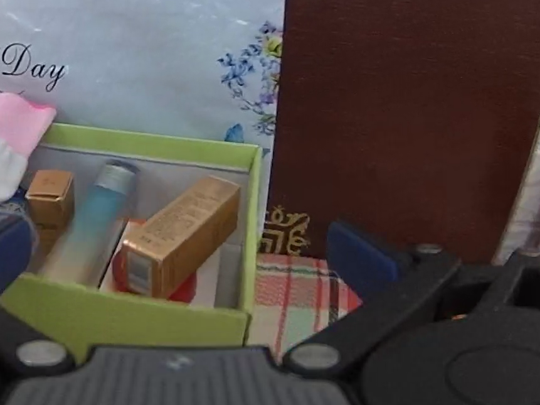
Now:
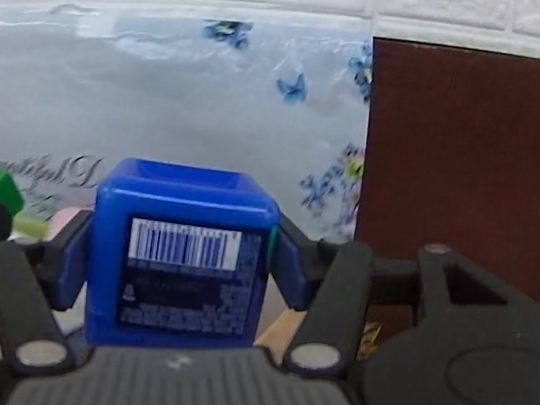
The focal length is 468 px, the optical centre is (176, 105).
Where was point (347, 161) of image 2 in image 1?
[265, 39]
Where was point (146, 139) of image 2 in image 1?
[71, 23]
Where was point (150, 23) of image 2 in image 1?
out of view
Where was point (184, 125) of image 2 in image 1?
[107, 7]
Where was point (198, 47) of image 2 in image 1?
out of view
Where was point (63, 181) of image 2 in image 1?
out of view
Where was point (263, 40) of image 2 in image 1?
out of view
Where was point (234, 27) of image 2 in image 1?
out of view
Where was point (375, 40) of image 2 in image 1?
out of view
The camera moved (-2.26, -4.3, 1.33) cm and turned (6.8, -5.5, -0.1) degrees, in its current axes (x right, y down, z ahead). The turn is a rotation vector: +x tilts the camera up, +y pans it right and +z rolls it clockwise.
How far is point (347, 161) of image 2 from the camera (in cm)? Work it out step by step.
Same point in image 1: (265, 39)
Lens distortion: too large to triangulate
Estimated depth ≈ 28.5 cm
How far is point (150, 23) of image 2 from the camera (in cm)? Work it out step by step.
Same point in image 1: out of view, so can't triangulate
Estimated depth ≈ 31.2 cm
